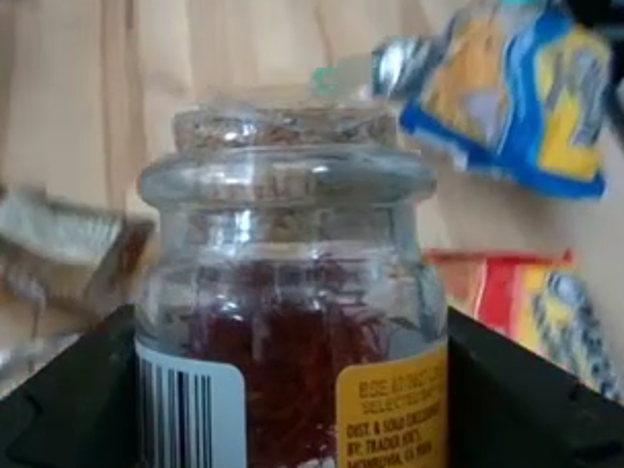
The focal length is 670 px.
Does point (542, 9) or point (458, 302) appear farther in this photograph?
point (542, 9)

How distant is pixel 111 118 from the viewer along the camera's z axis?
386 mm

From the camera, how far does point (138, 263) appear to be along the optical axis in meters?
0.330

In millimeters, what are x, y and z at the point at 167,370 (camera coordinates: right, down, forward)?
(-17, 16, 77)

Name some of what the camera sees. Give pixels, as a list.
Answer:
- glass jar (292,376)

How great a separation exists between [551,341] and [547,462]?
0.263 m

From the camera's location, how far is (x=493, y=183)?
1.375 feet

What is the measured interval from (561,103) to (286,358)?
1.229 ft

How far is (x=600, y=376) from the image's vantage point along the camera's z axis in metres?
0.315

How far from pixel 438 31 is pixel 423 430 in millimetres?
453

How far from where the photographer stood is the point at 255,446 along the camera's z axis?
0.245ft

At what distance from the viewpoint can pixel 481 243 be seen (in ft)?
1.283

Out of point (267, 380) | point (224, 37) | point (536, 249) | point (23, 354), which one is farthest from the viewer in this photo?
point (224, 37)

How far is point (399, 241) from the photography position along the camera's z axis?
0.271ft

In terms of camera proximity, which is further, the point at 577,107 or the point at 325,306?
the point at 577,107

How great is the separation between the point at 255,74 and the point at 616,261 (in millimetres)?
241

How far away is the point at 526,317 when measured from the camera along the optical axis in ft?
1.057

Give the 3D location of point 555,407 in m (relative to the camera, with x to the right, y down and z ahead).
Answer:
(0.025, 0.018, 0.074)
